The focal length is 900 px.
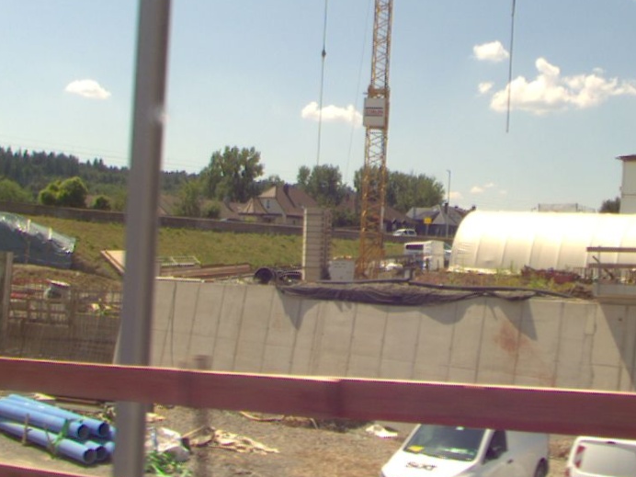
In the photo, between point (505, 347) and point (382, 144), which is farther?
point (382, 144)

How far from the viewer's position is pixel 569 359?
27.5 meters

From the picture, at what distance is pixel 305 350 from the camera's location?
108ft

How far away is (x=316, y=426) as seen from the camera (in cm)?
2904

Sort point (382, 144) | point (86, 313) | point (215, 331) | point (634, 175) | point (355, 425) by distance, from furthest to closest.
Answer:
point (634, 175), point (382, 144), point (86, 313), point (215, 331), point (355, 425)

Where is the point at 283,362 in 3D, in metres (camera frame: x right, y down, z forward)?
(-1.25, 4.41, 33.42)

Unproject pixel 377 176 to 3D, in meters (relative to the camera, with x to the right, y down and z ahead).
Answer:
(3.37, -3.30, 50.24)

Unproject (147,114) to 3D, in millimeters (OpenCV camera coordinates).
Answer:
(-1591, -1124, 8611)

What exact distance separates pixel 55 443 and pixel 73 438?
399mm

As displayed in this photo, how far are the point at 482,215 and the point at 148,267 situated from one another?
58953mm

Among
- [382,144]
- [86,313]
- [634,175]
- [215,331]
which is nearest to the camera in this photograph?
[215,331]

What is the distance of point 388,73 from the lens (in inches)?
2004

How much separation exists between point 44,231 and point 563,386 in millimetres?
51077

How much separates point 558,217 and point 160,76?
2238 inches

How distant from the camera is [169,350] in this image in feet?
120

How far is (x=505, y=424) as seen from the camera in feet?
55.6

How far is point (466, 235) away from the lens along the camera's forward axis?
212ft

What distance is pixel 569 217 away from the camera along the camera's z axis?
6208 centimetres

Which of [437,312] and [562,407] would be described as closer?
[562,407]

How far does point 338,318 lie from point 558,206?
49.2 metres

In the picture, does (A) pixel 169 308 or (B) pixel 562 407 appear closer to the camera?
(B) pixel 562 407

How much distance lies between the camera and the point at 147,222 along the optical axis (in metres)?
8.71

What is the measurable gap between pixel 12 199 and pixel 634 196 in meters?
50.9
